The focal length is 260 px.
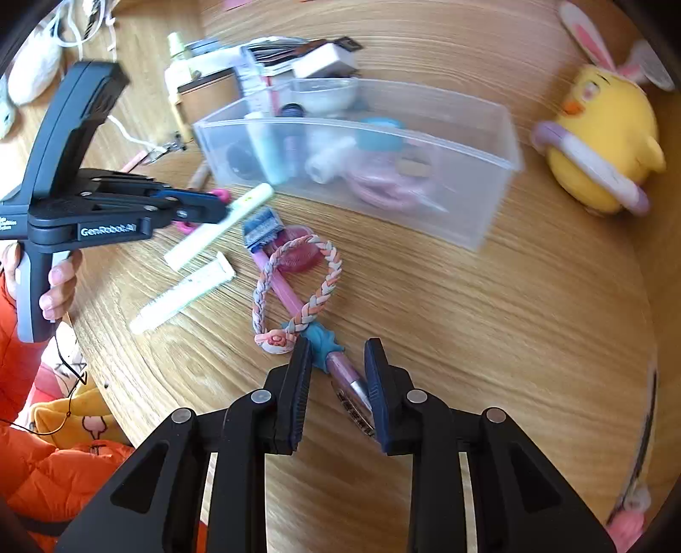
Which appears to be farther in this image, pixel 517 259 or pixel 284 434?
pixel 517 259

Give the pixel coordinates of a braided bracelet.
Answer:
(297, 289)

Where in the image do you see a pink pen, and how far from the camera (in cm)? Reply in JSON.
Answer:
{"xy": [345, 374], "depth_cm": 11.5}

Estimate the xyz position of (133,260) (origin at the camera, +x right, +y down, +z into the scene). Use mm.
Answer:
(-194, -21, 197)

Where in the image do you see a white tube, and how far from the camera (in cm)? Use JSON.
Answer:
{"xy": [184, 294], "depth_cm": 15.2}

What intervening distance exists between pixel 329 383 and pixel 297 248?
83 mm

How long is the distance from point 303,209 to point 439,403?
0.178m

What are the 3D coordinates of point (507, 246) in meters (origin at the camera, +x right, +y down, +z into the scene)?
(0.129, -0.027, 0.165)

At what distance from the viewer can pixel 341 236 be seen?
18.3 cm

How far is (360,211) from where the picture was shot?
192 millimetres

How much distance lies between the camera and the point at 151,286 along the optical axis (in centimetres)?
17.4

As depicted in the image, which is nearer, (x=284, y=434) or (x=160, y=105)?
(x=284, y=434)

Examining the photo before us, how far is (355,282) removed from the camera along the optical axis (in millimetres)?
158

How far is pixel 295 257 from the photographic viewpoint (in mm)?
161

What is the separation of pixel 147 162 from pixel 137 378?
1.396 ft

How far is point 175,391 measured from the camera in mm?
123

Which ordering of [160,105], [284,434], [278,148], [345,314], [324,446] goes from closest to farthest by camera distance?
1. [284,434]
2. [324,446]
3. [345,314]
4. [278,148]
5. [160,105]

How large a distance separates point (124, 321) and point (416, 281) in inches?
8.50

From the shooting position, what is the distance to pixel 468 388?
11.2 centimetres

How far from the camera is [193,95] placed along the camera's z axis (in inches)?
9.80
